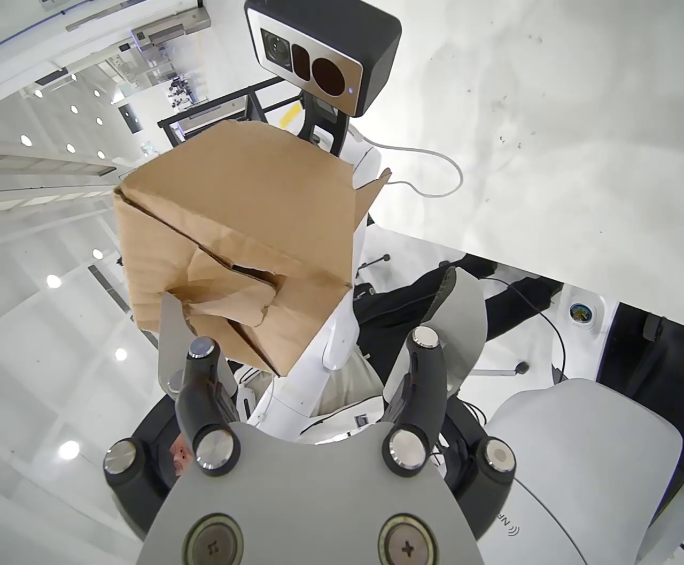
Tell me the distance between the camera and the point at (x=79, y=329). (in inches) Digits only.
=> 144.0
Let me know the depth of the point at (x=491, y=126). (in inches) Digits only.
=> 10.6
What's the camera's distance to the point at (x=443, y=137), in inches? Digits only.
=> 13.2
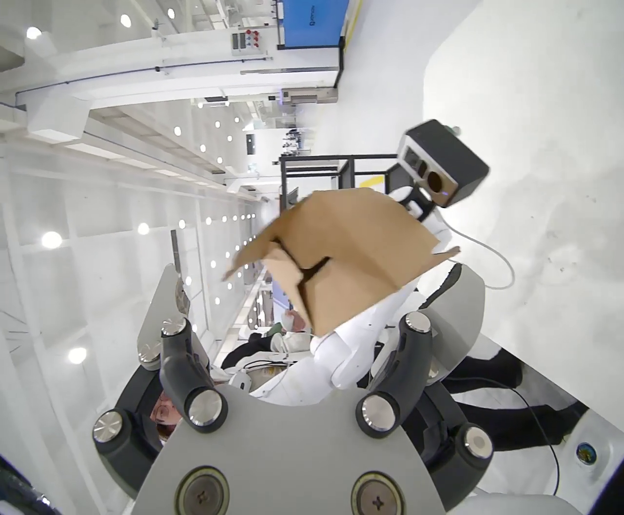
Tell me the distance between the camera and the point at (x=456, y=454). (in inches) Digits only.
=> 2.4
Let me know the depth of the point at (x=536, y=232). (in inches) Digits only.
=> 12.0
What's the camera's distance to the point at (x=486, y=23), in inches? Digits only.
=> 13.6
